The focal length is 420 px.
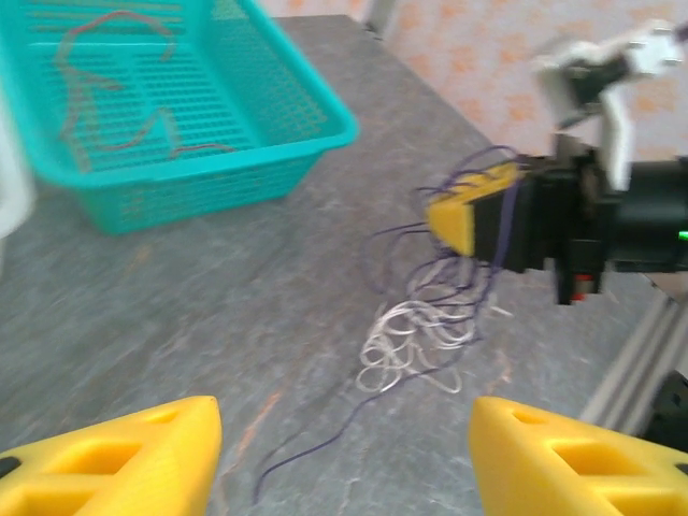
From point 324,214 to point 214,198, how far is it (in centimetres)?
12.7

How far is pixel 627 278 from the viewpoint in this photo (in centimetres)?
58.1

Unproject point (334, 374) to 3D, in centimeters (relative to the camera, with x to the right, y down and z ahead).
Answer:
(-0.3, 9.8, 35.7)

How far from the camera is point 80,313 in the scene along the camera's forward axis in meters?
0.32

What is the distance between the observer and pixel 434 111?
67.9cm

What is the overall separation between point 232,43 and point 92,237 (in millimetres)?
289

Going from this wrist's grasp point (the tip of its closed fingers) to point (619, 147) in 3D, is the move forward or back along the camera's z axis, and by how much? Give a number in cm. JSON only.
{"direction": "forward", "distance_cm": 11.2}

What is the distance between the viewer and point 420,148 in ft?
1.97

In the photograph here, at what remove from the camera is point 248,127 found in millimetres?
496

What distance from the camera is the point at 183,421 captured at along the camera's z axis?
0.252 feet

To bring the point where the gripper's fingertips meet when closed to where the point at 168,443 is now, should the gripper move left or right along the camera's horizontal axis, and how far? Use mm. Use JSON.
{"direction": "left", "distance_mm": 30}

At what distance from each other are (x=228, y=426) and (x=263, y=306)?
104 millimetres

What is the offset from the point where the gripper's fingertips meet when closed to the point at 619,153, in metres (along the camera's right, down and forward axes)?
(0.138, -0.087, 0.113)

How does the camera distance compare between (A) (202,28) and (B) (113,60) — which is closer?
(B) (113,60)

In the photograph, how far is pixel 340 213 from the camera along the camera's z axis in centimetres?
47.2

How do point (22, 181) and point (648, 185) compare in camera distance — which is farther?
point (22, 181)

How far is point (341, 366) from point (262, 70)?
332 mm

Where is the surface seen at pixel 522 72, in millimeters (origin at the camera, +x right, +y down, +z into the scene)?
(304, -308, 693)

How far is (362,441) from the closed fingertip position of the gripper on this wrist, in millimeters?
262

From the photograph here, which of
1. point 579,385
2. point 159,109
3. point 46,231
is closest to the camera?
point 46,231

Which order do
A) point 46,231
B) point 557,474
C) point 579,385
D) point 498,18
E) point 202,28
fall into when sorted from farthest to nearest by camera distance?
point 498,18 > point 202,28 > point 579,385 > point 46,231 > point 557,474

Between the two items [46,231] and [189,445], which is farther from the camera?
[46,231]

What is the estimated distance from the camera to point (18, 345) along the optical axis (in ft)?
0.95

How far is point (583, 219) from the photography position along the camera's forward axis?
0.738ft

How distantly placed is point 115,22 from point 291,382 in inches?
18.45

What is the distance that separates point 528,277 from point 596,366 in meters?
0.12

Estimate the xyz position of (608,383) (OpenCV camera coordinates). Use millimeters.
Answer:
(293, 135, 454)
